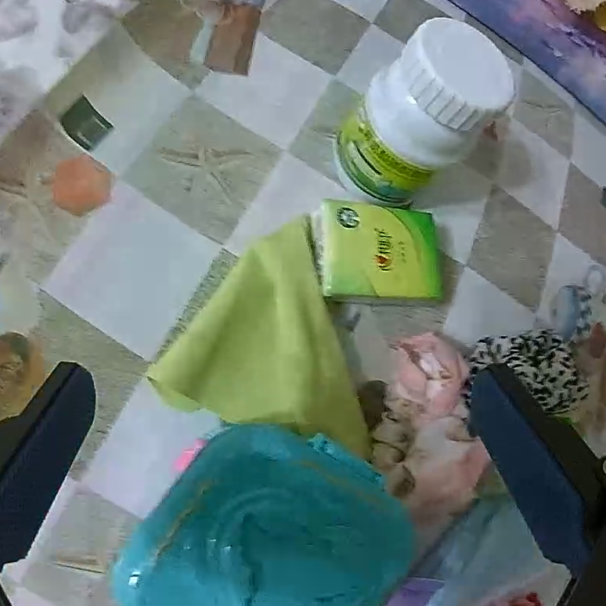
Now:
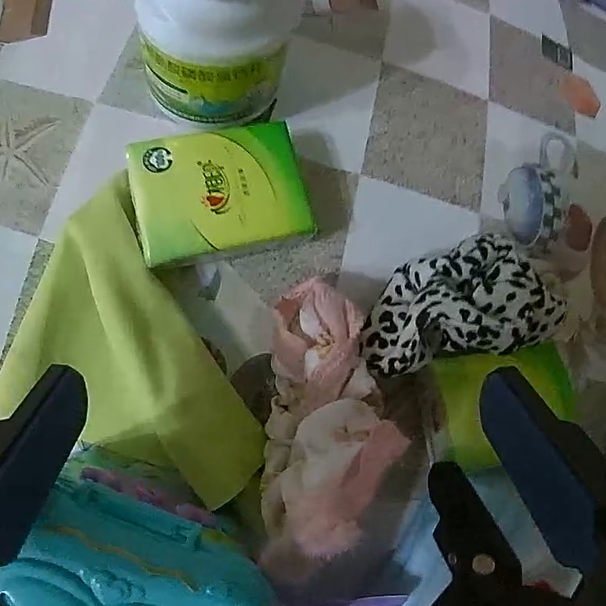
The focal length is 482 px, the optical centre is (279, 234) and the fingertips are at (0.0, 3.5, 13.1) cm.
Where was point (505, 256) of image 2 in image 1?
[557, 346]
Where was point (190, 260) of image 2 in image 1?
[346, 298]
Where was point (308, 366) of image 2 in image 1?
[430, 391]
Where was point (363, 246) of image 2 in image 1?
[459, 318]
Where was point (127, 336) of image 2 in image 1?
[301, 343]
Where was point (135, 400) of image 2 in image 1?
[294, 393]
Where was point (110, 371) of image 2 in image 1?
[275, 367]
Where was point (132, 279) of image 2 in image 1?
[311, 301]
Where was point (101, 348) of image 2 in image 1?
[268, 348]
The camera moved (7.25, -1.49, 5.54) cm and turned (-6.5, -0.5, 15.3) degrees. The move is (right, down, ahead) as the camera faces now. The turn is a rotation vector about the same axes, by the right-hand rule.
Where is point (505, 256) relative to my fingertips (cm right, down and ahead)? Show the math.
Match in image 1: (557, 346)
Lens distortion: too large to triangulate
Estimated depth ~ 16.2 cm
Right of the camera ~ 8.2 cm
Down from the camera ~ 0.8 cm
Offset = (right, down, depth) - fingertips = (8.2, 0.8, 16.2) - (0.0, 3.5, 13.1) = (8.2, -2.7, 3.1) cm
Is that point where the fingertips would close? no
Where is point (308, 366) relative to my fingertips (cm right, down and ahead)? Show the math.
Match in image 1: (430, 391)
Lens distortion: too large to triangulate
Estimated depth ~ 14.5 cm
Right of the camera = (x - centre x) * depth / focal length = (308 - 279) * 14.5 / 482 = 0.9 cm
Down from the camera = (y - centre y) * depth / focal length = (366 - 234) * 14.5 / 482 = 4.0 cm
Offset = (right, down, depth) - fingertips = (0.9, 4.0, 14.5) - (0.0, 3.5, 13.1) = (0.9, 0.5, 1.4) cm
Is that point where the fingertips would close? maybe
